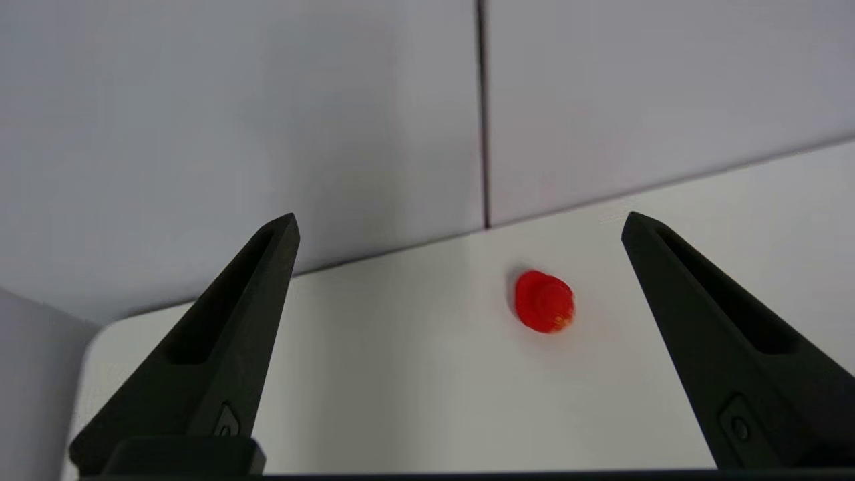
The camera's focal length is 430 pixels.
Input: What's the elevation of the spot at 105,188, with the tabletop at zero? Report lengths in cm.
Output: It's 16.2 centimeters up.
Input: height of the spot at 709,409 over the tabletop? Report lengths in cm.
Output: Its height is 25.0 centimeters.
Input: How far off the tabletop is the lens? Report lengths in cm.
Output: The camera is at 34.5 centimeters.
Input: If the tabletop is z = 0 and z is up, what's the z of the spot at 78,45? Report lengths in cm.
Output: Its height is 24.6 centimeters.
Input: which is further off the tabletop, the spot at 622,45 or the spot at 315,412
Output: The spot at 622,45 is higher.
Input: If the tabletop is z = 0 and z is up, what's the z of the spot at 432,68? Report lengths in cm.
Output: Its height is 19.1 centimeters.
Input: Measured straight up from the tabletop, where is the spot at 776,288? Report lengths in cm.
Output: Its height is 0.0 centimeters.
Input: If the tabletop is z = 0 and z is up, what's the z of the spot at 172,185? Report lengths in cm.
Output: Its height is 15.1 centimeters.
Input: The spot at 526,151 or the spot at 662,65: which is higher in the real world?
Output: It's the spot at 662,65.
